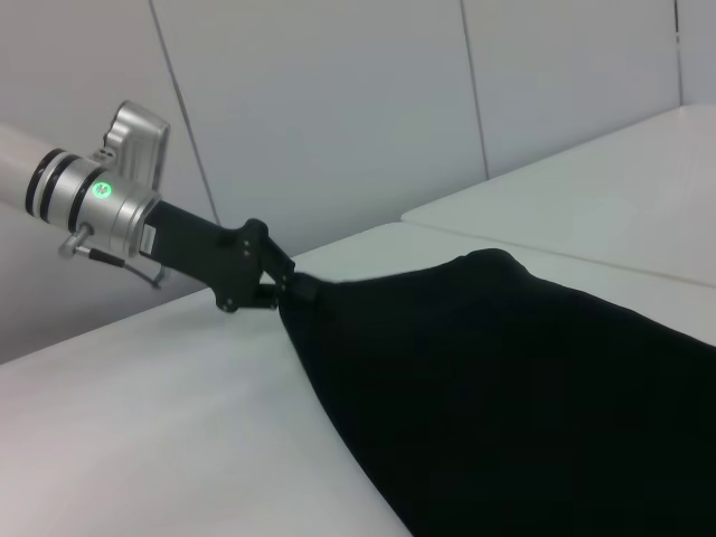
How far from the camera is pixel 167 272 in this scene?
2.786 feet

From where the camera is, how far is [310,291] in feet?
1.987

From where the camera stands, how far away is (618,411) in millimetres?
387

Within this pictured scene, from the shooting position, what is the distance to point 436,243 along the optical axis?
29.88 inches

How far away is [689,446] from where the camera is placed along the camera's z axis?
1.139 ft

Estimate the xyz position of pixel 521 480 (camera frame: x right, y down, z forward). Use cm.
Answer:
(8.1, 10.9, 35.2)

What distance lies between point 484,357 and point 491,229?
312 mm

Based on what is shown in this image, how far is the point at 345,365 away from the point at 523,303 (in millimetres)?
149

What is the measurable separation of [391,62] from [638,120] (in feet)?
1.499

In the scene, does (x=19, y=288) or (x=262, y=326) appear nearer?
(x=262, y=326)

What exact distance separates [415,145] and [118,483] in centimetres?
63.4

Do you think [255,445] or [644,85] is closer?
[255,445]

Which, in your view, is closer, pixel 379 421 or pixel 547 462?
pixel 547 462

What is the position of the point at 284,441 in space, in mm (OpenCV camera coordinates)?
(-53, 113, 449)

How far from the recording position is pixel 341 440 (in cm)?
43.4

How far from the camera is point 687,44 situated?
1096mm

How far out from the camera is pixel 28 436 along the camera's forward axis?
54.7 centimetres
